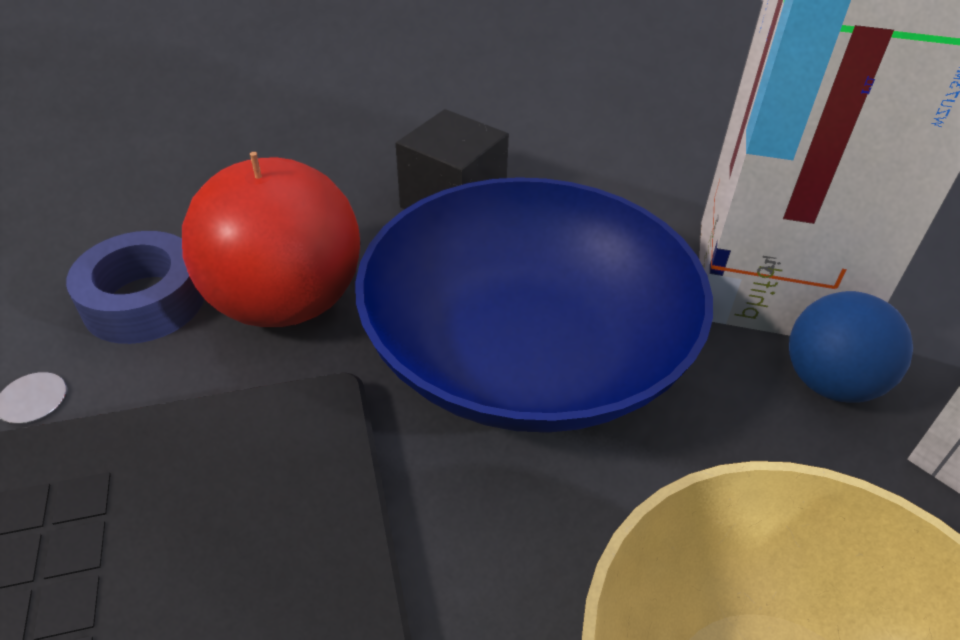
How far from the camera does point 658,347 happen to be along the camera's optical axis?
30.0 cm

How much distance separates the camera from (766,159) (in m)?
0.271

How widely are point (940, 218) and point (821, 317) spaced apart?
15.9cm

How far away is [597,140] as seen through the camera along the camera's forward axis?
0.434 metres

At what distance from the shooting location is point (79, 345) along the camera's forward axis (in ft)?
1.032

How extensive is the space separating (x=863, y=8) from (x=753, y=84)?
5.8 cm

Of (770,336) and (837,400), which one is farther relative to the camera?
(770,336)

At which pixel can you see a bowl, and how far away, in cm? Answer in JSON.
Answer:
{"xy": [533, 303], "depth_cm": 33.1}

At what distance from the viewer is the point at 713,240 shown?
0.319m

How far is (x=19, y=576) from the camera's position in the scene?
23.0 cm

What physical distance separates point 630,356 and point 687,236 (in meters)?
0.096

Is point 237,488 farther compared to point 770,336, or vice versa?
point 770,336

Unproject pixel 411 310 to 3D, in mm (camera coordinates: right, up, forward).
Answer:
(-29, 4, 316)

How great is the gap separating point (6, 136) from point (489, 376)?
12.70 inches

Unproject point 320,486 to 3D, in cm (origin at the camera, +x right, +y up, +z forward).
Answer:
(-5.4, -5.6, 25.5)

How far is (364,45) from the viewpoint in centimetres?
51.3

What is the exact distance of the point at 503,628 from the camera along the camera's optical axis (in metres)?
0.234

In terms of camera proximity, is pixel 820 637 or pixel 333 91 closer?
pixel 820 637
